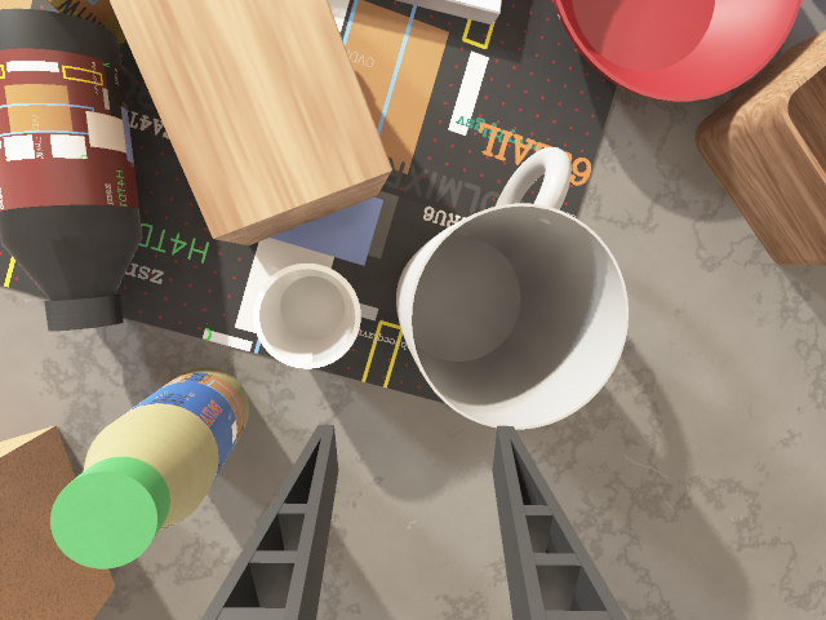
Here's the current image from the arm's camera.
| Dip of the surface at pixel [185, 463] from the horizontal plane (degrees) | 70° |
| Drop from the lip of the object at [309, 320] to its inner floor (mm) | 47 mm |
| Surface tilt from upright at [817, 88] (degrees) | 90° |
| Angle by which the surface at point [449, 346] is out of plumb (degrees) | 90° |
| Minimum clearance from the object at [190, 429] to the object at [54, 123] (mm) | 35 mm |
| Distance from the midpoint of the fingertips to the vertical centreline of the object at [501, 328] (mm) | 53 mm |
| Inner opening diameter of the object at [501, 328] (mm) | 79 mm |
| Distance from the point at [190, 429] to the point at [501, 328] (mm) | 167 mm |
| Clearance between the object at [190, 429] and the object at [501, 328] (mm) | 83 mm |
